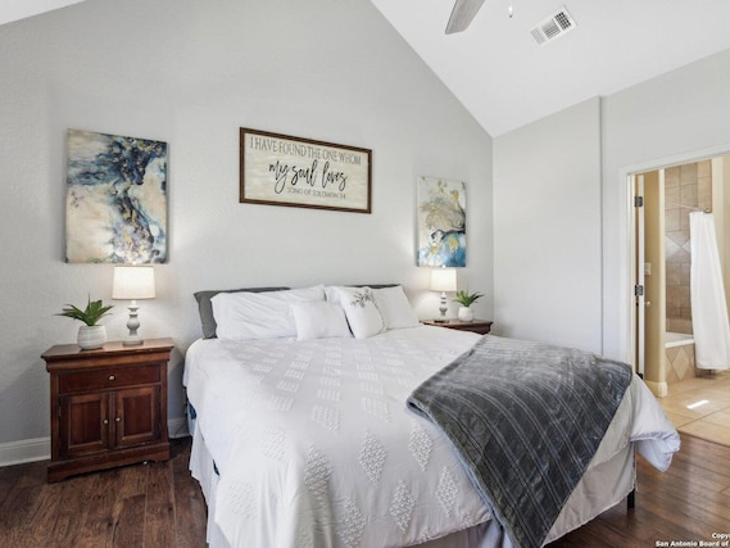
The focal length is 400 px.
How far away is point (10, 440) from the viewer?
2.46 m

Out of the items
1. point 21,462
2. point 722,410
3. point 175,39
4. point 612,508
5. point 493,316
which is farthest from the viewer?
point 493,316

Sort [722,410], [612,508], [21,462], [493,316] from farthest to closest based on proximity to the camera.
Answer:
[493,316]
[722,410]
[21,462]
[612,508]

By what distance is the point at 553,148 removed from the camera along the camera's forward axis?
393 centimetres

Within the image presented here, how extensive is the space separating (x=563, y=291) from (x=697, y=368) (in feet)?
6.82

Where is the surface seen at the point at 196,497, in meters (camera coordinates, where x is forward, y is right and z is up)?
(2.08, -0.89, -1.19)

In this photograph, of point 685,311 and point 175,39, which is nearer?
point 175,39

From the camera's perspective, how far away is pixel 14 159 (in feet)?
8.08

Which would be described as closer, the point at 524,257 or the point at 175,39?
the point at 175,39

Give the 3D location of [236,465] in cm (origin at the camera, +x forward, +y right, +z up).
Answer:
(117, -38, -57)

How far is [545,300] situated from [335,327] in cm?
236

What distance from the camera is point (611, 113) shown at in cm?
350

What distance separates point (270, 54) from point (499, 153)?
8.74 ft

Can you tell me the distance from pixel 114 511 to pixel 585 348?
12.3 ft

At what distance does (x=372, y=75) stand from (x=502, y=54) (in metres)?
1.19

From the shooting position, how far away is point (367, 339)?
278 cm

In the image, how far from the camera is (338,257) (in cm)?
360

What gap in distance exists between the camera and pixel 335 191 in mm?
3580

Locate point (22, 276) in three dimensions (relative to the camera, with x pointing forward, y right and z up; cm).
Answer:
(249, -221, -2)

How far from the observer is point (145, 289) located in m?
2.56

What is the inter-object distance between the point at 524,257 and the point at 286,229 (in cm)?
252

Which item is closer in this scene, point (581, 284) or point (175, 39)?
point (175, 39)

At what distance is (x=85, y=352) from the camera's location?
2.27 metres
